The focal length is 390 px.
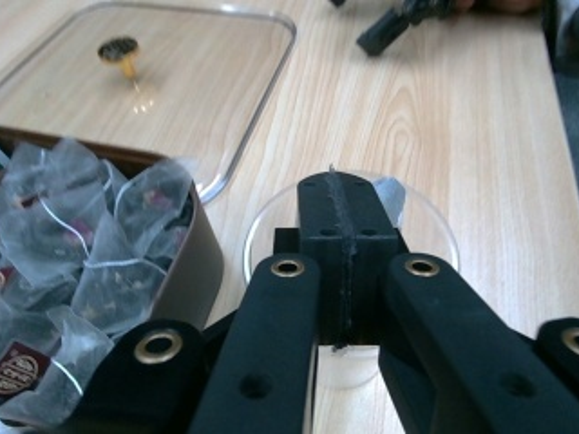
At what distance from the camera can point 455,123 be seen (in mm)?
293

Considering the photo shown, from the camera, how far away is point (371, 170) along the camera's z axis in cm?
27.3

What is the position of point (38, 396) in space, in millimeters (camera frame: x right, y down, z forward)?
(-93, 67, 149)

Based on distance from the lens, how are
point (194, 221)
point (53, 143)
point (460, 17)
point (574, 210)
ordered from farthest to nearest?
point (460, 17)
point (574, 210)
point (53, 143)
point (194, 221)

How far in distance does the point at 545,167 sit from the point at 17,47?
1.592 feet

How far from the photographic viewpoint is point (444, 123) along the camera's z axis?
294 mm

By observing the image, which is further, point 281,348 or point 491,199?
point 491,199

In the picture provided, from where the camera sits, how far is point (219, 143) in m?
0.298

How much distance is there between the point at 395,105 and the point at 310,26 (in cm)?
13.8

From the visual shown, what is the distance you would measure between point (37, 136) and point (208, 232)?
113 millimetres

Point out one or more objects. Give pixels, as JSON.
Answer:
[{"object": "glass cup", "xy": [433, 250]}]

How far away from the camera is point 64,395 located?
148 millimetres

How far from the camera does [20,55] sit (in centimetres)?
38.8

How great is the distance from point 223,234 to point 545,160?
228 mm

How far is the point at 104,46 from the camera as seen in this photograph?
0.327 m

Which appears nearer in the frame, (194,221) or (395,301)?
(395,301)

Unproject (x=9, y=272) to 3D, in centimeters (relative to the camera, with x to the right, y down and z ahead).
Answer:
(-12.0, 2.4, 17.3)

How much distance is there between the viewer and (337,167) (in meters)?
0.277
